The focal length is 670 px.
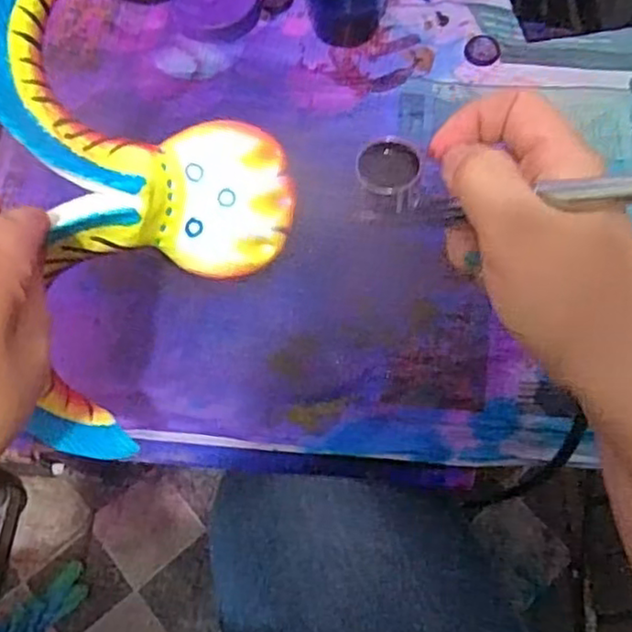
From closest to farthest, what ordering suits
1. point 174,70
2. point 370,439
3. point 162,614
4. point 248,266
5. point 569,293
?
point 569,293 → point 248,266 → point 370,439 → point 174,70 → point 162,614

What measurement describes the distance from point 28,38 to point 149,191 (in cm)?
7.9

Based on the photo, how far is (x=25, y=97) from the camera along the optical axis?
274mm

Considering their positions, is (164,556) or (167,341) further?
(164,556)

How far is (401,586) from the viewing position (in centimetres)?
40.1

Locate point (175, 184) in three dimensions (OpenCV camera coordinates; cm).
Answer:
(-6.2, -5.8, 29.7)

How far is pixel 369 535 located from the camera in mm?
406

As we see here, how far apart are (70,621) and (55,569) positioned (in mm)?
66

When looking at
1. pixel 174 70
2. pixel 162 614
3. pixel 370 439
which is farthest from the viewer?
pixel 162 614

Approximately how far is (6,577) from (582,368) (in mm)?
836

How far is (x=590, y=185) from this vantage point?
21.3 cm

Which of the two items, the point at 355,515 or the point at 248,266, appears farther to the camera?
the point at 355,515

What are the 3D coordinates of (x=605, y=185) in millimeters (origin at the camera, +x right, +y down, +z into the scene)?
(91, -41, 210)

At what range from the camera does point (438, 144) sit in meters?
0.255

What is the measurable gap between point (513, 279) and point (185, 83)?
1.182ft

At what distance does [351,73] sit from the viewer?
1.630 feet

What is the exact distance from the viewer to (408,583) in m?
0.402

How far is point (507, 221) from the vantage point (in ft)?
0.722

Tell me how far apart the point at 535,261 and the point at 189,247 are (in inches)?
6.30

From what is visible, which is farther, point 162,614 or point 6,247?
point 162,614

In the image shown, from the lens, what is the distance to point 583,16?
506 millimetres

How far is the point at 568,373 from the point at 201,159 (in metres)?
0.182

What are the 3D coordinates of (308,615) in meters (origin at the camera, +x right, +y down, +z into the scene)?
(-0.005, 0.177, 0.396)
